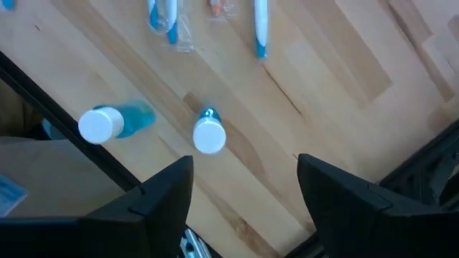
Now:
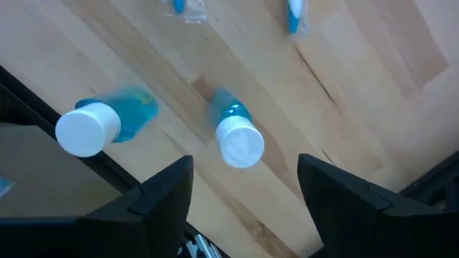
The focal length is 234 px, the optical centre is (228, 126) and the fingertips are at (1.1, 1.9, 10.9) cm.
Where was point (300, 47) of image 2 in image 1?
[268, 69]
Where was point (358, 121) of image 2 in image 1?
[322, 129]
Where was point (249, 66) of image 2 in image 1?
[228, 84]
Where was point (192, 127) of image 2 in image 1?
[183, 133]
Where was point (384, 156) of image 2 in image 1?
[349, 160]
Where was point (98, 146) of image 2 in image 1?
[107, 136]
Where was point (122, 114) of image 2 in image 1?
[125, 117]
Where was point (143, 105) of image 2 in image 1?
[142, 113]
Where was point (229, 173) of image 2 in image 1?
[215, 174]
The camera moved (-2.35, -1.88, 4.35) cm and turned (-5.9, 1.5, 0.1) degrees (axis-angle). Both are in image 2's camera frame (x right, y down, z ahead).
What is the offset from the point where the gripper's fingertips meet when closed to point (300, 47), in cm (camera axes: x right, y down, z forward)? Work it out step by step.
Same point in image 1: (268, 69)
Lens distortion: small
Corrected for the turn = (268, 69) rotated by (5.9, -1.5, -0.1) degrees = (263, 43)
Shift in x = 263 - 300 = -37 px
Pixels from centre = 263 - 228 = 35 px
Depth = (focal length · move right - pixels from centre · move ahead) / shift = (234 · (-2.35) - 35 · 4.35) / (-37) = (-549.9 - 152.25) / (-37) = -702.15 / (-37) = 19.0 cm
Right of the camera = (x - centre x) · depth / focal length = (300 - 228) · 19.0 / 234 = 5.8 cm
Down from the camera = (y - centre y) · depth / focal length = (47 - 126) · 19.0 / 234 = -6.4 cm
From the fingertips = (right, down, depth) - fingertips = (5.8, -6.4, 19.0) - (1.1, 1.9, 10.9) = (4.7, -8.3, 8.1) cm
Between the fingers? no
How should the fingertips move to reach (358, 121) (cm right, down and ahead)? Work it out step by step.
Same point in image 1: (322, 129)
Lens distortion: small
Corrected for the turn = (322, 129) rotated by (5.9, -1.5, -0.1) degrees = (315, 105)
Shift in x = 315 - 358 = -43 px
Pixels from centre = 315 - 228 = 87 px
Depth = (focal length · move right - pixels from centre · move ahead) / shift = (234 · (-2.35) - 87 · 4.35) / (-43) = (-549.9 - 378.45) / (-43) = -928.35 / (-43) = 21.6 cm
Right of the camera = (x - centre x) · depth / focal length = (358 - 228) · 21.6 / 234 = 12.0 cm
Down from the camera = (y - centre y) · depth / focal length = (121 - 126) · 21.6 / 234 = -0.5 cm
From the fingertips = (right, down, depth) - fingertips = (12.0, -0.5, 21.6) - (1.1, 1.9, 10.9) = (10.9, -2.4, 10.7) cm
Between the fingers? no
